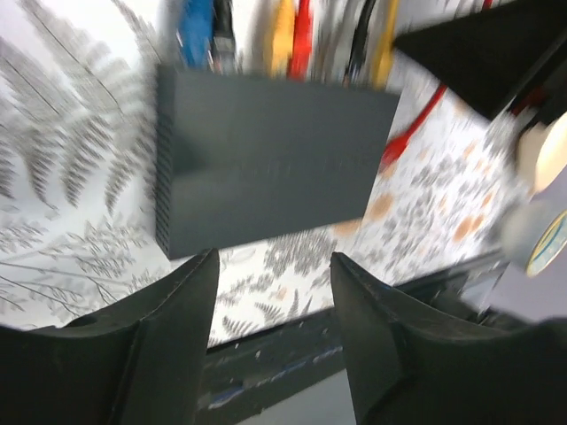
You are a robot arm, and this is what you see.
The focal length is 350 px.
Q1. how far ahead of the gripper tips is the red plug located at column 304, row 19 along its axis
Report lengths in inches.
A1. 4.4 inches

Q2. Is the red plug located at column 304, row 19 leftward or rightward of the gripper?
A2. right

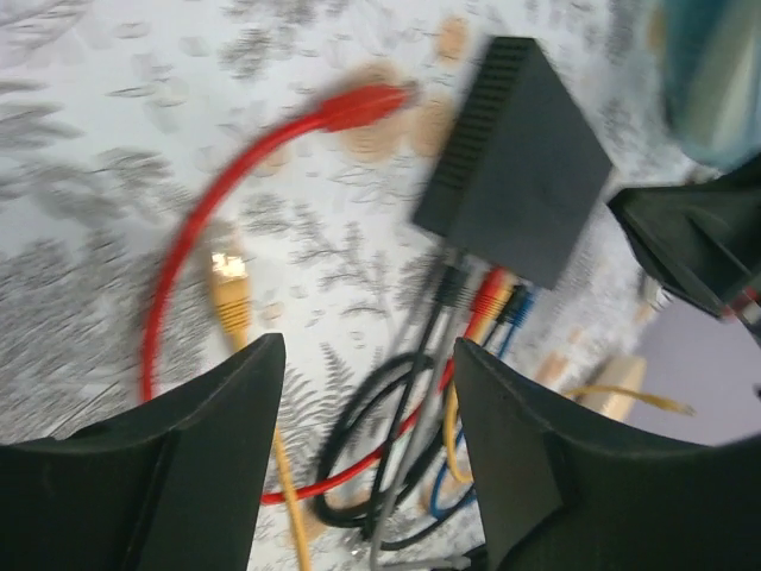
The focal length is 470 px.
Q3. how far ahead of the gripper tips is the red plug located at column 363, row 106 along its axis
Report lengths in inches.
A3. 3.2 inches

